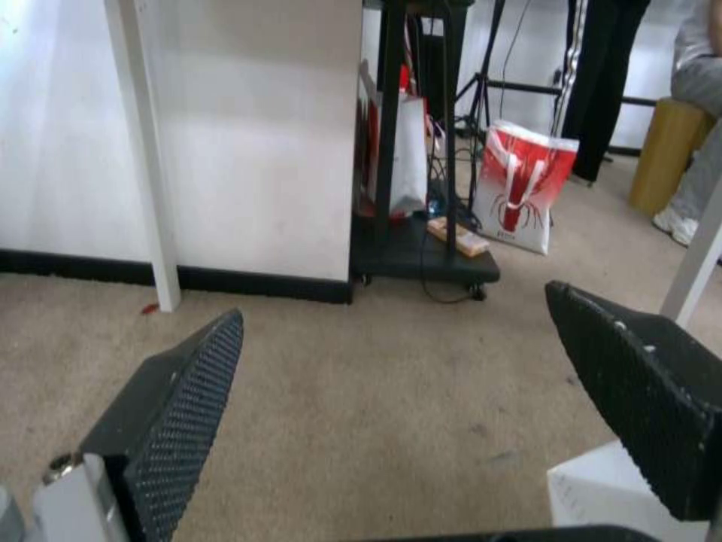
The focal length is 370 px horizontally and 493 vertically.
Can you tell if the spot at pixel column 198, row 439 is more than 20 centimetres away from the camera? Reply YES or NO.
NO
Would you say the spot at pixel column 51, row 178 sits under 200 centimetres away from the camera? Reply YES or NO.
YES
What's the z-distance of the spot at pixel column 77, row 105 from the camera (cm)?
Roughly 78.5 centimetres.
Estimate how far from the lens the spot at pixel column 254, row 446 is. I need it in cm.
The depth is 61.5 centimetres.
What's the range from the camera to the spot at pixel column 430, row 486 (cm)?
Around 59.2 centimetres.
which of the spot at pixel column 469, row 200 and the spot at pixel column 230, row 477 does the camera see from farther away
The spot at pixel column 469, row 200 sits farther back.
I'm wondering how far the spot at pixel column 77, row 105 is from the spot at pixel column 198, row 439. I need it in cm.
Straight line: 97.1 centimetres.
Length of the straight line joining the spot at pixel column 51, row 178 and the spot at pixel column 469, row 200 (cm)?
My estimate is 127.2 centimetres.
